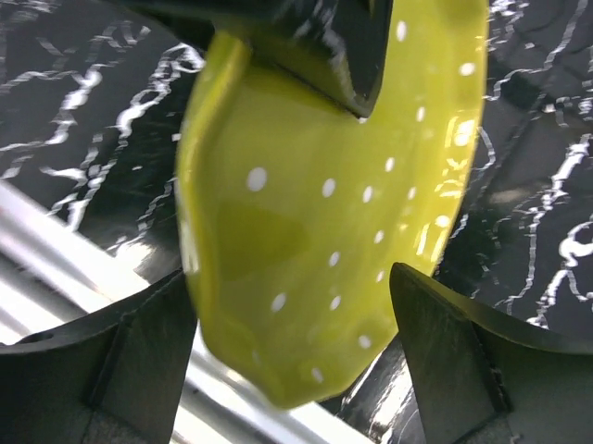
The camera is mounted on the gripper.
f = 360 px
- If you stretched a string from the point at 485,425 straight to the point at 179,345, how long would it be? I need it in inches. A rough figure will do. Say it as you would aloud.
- Four inches.
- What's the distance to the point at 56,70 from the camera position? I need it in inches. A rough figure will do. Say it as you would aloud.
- Nine inches.
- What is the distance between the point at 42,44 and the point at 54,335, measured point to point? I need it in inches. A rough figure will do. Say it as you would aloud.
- Nine inches.
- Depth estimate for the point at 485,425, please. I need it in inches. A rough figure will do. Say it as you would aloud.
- Three inches.
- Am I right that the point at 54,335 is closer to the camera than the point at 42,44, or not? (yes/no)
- Yes.
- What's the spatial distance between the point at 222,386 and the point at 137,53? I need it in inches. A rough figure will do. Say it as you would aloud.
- Eight inches.
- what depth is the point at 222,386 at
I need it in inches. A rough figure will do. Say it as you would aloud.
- Eight inches.
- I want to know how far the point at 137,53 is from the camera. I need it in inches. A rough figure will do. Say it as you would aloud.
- Nine inches.
